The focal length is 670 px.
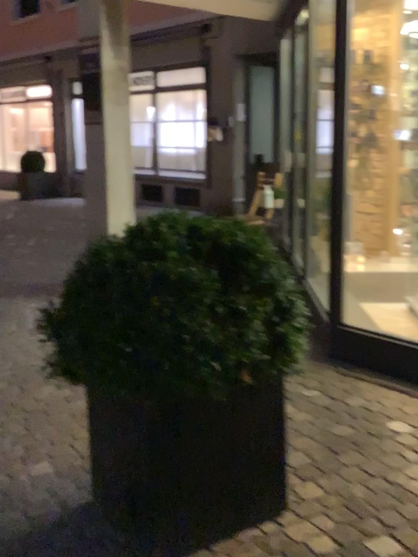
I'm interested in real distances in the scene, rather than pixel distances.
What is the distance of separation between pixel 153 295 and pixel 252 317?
0.30m

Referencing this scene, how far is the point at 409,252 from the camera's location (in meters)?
4.42

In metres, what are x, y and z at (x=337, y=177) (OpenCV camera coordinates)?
(0.68, -0.54, 3.52)

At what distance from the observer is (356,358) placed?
3.69m

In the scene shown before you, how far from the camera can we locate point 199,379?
1862mm

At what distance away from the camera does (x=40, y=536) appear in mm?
2236

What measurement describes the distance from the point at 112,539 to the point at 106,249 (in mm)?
915

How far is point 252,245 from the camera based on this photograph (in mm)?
2101

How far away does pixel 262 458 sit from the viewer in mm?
2228

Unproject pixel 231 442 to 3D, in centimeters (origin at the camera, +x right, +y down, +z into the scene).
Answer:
(7, 51, 214)

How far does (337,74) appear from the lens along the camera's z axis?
3471 mm

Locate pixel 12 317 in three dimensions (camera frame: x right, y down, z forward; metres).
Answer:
(-1.40, 0.28, 4.91)

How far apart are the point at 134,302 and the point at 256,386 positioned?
1.63ft

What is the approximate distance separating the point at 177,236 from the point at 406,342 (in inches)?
69.3

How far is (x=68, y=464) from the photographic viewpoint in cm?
270

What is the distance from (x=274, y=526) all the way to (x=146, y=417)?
603 mm

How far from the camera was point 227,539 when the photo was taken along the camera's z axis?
2172 millimetres
